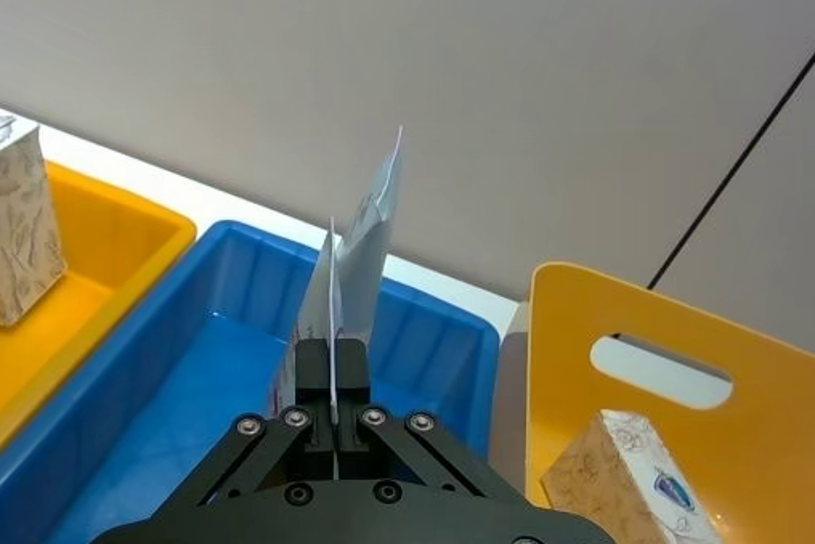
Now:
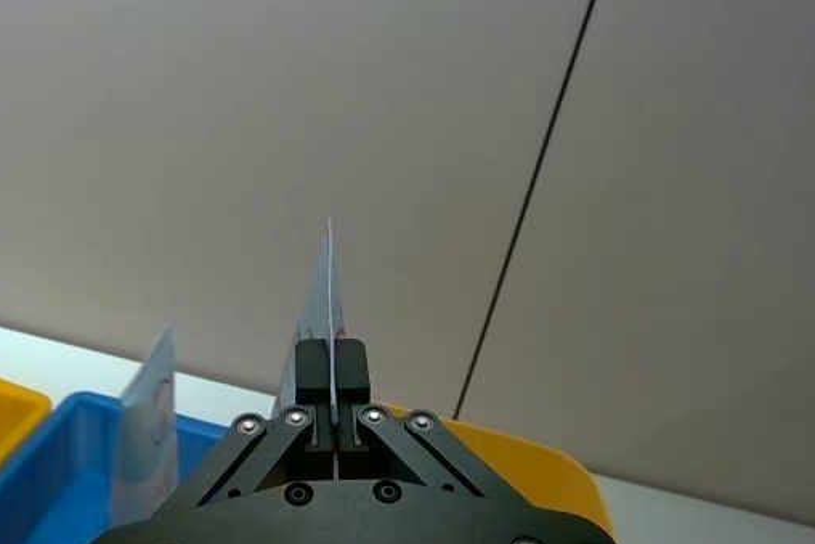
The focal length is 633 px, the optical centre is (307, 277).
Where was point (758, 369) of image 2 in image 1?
out of view
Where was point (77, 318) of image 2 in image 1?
[196, 147]
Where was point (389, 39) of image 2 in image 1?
out of view
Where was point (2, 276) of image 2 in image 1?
[113, 85]
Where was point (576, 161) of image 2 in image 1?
out of view
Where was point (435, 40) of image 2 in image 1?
out of view
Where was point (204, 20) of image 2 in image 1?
out of view
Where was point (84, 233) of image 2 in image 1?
[221, 38]
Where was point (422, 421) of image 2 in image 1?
on the gripper
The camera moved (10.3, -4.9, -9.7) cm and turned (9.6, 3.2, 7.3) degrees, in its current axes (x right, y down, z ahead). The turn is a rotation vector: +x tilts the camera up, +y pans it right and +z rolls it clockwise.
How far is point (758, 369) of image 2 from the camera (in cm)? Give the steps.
Same point in image 1: out of view, so can't triangulate
Depth by eye ≈ 56.3 cm
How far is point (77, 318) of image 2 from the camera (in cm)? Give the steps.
Same point in image 1: (196, 147)
Lens distortion: small
With the camera's turn undone = (196, 147) rotated by (-9.6, -3.2, -7.3) degrees = (153, 271)
Shift in x = 153 - 77 = 76 px
Pixels from centre = 153 - 307 = -154 px
Depth = (focal length · move right - pixels from centre · move ahead) / shift = (633 · 10.3 - (-154) · (-9.7)) / 76 = (6519.9 - 1493.8) / 76 = 5026.1 / 76 = 66.1 cm
